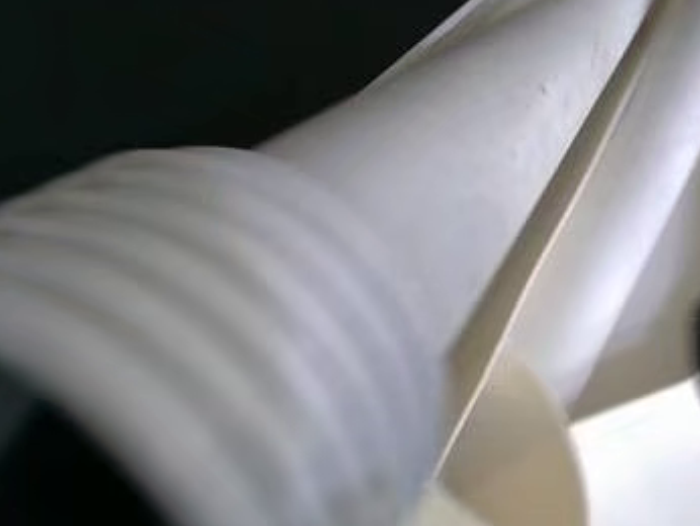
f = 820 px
[request] Under 3.7 cm from the camera, pixel (259, 397)? Return a boolean.
[reply] False
[request] Along the viewing direction, how far away is pixel (175, 383), in centimetres?
[reply] ~8.4 cm.
[request] how far away is pixel (274, 470) from the camera in this shot
Answer in centimetres.
[reply] ~8.4 cm.
